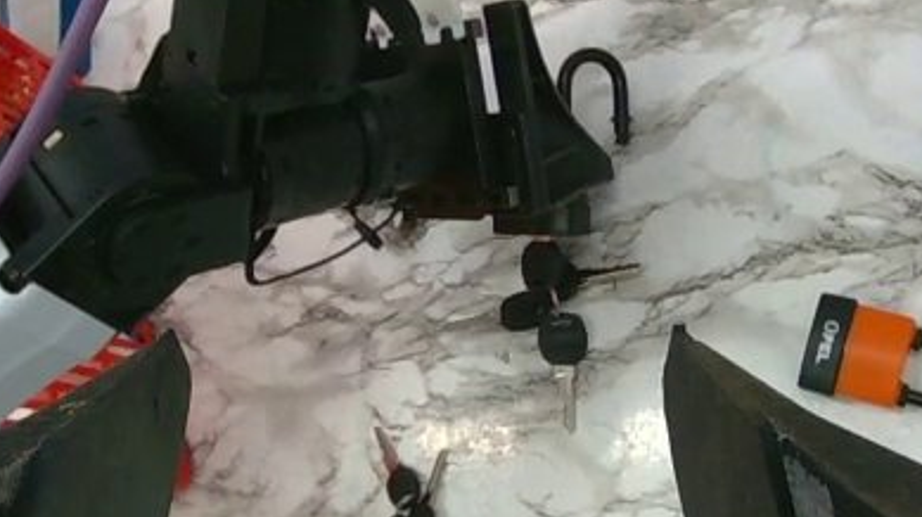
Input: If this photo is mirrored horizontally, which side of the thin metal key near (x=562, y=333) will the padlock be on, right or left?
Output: left
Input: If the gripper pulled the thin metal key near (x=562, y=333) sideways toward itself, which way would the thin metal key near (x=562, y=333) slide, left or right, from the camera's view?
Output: left
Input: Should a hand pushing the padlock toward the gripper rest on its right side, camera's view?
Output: yes
